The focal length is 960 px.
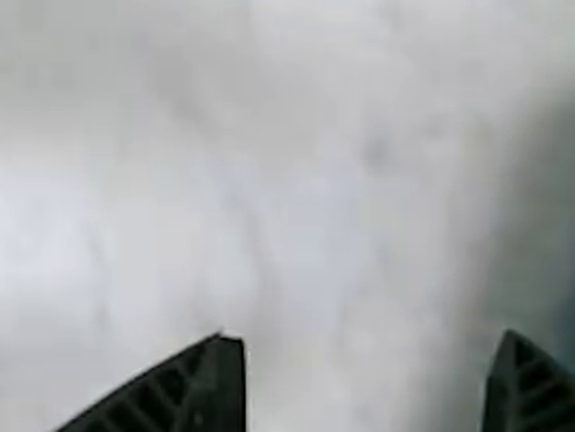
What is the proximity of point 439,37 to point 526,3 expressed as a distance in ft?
0.047

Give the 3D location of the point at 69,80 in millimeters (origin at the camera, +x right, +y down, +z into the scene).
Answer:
(-35, -22, 156)

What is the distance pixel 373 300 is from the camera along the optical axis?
0.174 m

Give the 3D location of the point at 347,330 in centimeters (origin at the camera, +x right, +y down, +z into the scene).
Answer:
(1.1, 2.1, 17.7)

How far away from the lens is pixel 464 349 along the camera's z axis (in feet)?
0.587

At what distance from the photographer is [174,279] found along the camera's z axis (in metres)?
0.172

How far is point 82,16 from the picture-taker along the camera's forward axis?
152 mm

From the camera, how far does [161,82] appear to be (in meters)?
0.157

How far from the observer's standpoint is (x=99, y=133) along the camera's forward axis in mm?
160

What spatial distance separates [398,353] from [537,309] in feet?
0.087

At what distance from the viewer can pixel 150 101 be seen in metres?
0.158

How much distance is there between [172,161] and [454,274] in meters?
0.054

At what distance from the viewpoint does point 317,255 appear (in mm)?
170

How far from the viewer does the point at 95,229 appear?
16.7 centimetres

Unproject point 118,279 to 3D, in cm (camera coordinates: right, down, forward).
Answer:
(-3.0, 1.1, 17.1)

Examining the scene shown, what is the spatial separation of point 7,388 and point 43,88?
0.195 ft

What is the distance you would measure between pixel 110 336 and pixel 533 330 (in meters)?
0.078
